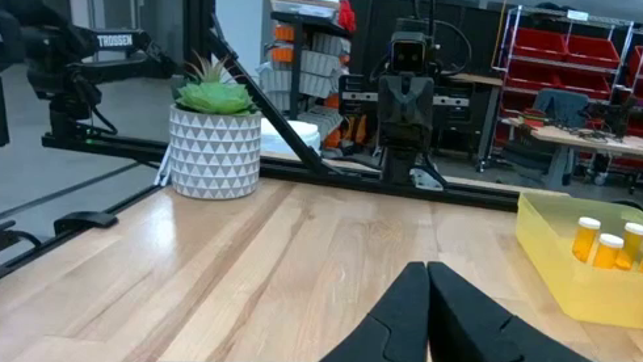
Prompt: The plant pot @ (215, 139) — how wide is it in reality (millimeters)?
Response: 122 millimeters.

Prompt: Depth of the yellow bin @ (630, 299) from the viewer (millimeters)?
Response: 433 millimeters.

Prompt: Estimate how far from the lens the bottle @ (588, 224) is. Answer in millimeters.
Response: 563 millimeters.

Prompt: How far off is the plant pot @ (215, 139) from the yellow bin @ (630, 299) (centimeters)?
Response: 54.5 centimeters.

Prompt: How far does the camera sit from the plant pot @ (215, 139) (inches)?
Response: 23.3 inches.

